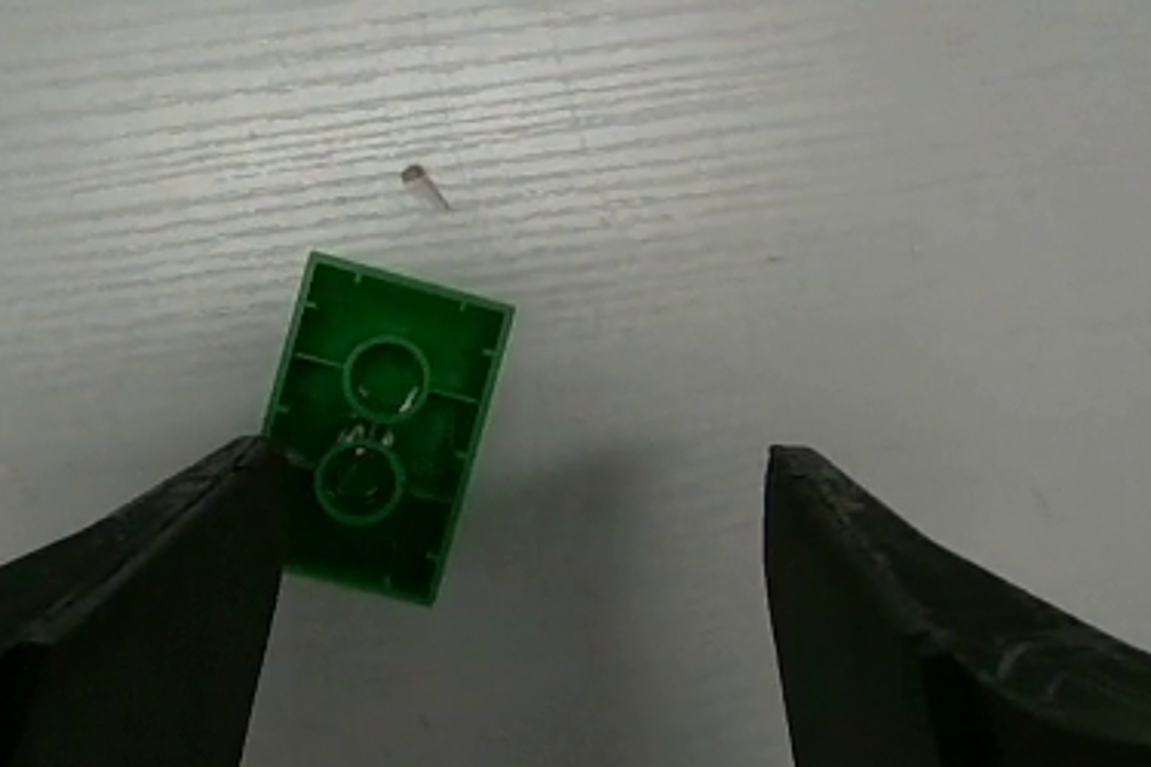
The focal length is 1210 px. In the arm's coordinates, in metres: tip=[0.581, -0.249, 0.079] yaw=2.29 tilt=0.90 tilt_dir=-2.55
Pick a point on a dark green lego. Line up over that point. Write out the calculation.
Dark green lego: at (391, 357)
Spot straight below the gripper: (494, 441)
Gap right in the picture ≈ -0.015 m
Gap up in the picture ≈ 0.013 m
Picture right, in the arm's axes = (cos(yaw), sin(yaw)) = (cos(2.29), sin(2.29)) = (-0.659, 0.752)
Picture up, in the arm's axes = (-sin(yaw), cos(yaw)) = (-0.752, -0.659)
Move = gap right * picture right + gap up * picture up = -0.015 * (-0.659, 0.752) + 0.013 * (-0.752, -0.659) = (0.000, -0.020) m
New position = tip + move = (0.581, -0.249) + (0.000, -0.020) = (0.581, -0.269) m
Distance to move = sqrt(0.000^2 + (-0.020)^2) = 0.02000 m
Already lined up (within 0.02 m)? 0.02000 >= 0.02, so no
